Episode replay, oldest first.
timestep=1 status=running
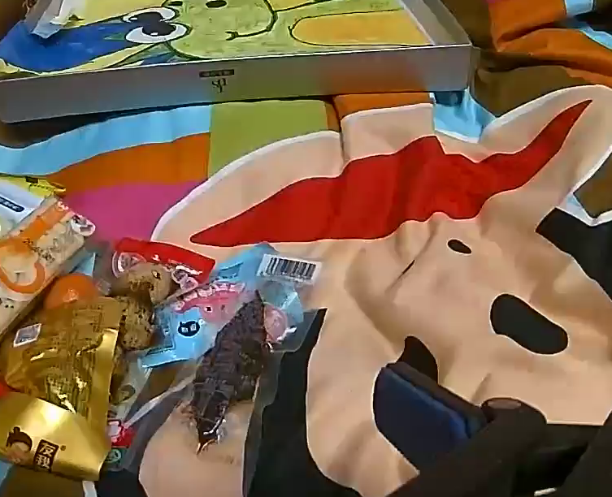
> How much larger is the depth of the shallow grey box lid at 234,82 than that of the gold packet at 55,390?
155 mm more distance.
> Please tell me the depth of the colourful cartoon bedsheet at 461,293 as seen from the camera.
Roughly 289 mm from the viewpoint.
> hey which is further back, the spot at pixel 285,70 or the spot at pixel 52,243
Looks like the spot at pixel 285,70.
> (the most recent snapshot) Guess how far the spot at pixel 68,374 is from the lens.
Looks like 247 mm.
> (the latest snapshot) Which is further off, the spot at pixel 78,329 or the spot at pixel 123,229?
That's the spot at pixel 123,229.
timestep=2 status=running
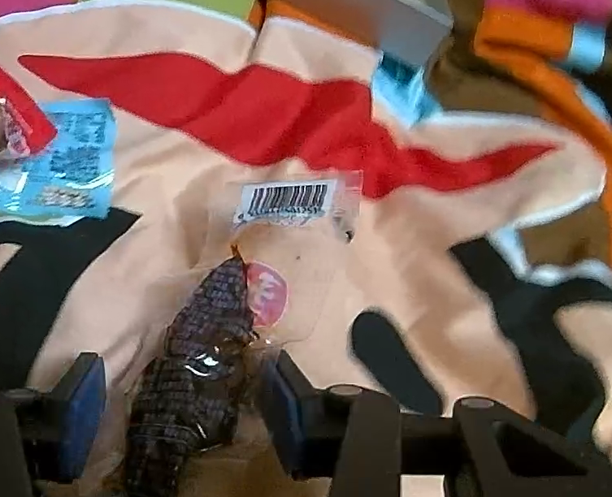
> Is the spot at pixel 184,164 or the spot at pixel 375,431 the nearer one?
The spot at pixel 375,431 is closer.
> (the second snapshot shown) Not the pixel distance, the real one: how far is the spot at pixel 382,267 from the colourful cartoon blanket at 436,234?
Looks like 31 mm.
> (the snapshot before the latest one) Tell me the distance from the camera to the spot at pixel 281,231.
Its depth is about 349 mm.
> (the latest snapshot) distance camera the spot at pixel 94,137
The depth is 225 mm.
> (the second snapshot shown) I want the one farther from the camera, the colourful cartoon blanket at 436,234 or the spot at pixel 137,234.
The colourful cartoon blanket at 436,234, it's more distant.
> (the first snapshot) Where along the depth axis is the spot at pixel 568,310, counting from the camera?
Somewhere near 270 mm.
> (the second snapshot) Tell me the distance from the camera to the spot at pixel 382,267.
That's 236 mm.
